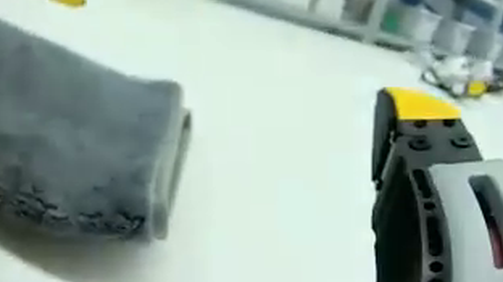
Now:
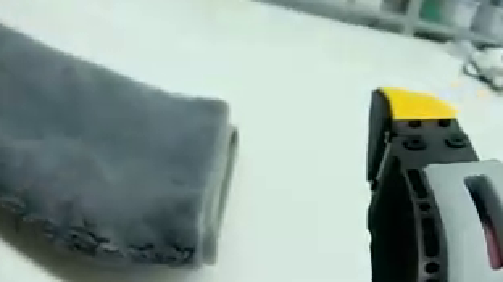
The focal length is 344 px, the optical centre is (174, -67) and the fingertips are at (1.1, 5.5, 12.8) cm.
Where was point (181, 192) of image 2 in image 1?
[133, 164]
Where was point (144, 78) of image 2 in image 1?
[102, 60]
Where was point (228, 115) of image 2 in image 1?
[181, 97]
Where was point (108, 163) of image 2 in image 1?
[61, 134]
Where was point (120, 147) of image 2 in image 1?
[73, 120]
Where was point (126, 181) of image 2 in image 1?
[78, 152]
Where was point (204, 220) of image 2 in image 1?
[154, 190]
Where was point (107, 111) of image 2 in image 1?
[62, 87]
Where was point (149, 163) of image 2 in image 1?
[102, 137]
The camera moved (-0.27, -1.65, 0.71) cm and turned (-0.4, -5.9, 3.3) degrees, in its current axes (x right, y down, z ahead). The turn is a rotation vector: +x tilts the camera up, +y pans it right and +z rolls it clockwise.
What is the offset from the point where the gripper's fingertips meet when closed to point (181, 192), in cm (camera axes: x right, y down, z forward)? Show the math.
Same point in image 1: (133, 164)
Lens distortion: too large to triangulate
Depth by eye: about 13.6 cm
Right of the camera: about 0.3 cm
Down from the camera: about 13.0 cm
Offset = (right, down, depth) - fingertips = (0.3, 13.0, 13.6) - (1.1, 5.5, 12.8) = (-0.8, 7.5, 0.8) cm
Would the fingertips close on that exact spot? no
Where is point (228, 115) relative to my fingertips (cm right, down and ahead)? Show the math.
Same point in image 1: (181, 97)
Lens distortion: too large to triangulate
Depth by eye: about 23.7 cm
Right of the camera: about 4.2 cm
Down from the camera: about 14.1 cm
Offset = (right, down, depth) - fingertips = (4.2, 14.1, 23.7) - (1.1, 5.5, 12.8) = (3.1, 8.6, 10.9) cm
Would the fingertips close on that exact spot? no
